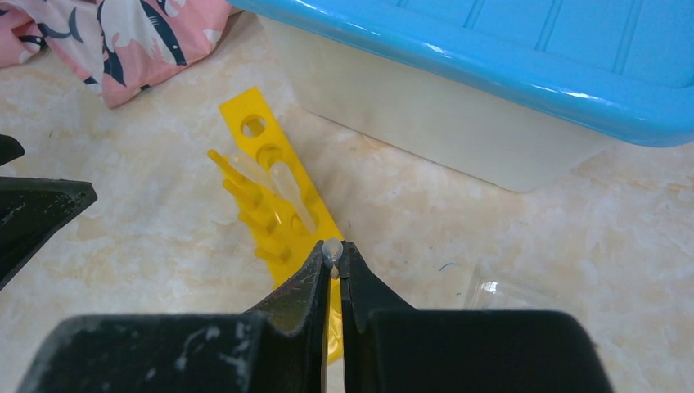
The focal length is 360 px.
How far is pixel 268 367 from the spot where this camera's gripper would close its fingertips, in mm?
111

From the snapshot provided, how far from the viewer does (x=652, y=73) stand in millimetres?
187

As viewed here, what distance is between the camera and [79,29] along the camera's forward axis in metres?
0.419

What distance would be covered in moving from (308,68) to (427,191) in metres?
0.168

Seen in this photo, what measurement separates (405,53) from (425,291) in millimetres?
220

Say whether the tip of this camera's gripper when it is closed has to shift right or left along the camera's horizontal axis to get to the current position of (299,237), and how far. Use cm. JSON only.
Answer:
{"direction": "left", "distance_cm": 3.2}

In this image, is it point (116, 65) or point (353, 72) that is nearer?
point (353, 72)

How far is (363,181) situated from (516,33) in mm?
204

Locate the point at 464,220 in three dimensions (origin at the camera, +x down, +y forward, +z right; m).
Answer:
(0.022, 0.353, 0.117)

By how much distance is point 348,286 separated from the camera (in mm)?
95

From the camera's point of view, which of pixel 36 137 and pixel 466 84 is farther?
pixel 36 137

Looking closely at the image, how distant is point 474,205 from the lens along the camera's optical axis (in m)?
0.357

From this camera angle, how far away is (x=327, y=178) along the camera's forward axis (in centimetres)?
37.5

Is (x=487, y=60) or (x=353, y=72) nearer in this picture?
(x=487, y=60)

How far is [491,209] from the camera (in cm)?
35.5

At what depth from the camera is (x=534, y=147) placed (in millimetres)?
264

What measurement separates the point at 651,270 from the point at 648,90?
0.234 meters

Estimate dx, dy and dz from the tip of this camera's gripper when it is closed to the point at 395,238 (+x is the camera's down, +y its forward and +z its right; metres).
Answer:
(0.019, 0.203, 0.052)

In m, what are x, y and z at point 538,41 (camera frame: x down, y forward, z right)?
(-0.089, 0.197, 0.108)

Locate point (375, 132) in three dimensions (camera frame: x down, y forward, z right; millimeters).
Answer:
(-68, 361, 28)

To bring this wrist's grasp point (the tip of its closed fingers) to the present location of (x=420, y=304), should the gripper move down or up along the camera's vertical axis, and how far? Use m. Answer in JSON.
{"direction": "down", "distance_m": 0.079}

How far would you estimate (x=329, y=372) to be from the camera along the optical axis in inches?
12.57

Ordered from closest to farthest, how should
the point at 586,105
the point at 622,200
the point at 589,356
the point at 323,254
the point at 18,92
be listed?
the point at 589,356 → the point at 323,254 → the point at 586,105 → the point at 622,200 → the point at 18,92

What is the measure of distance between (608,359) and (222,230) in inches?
15.00

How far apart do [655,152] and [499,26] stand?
28.8 cm

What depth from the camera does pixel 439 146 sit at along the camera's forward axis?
32.7cm

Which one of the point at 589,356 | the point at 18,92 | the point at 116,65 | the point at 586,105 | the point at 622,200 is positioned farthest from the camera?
the point at 18,92
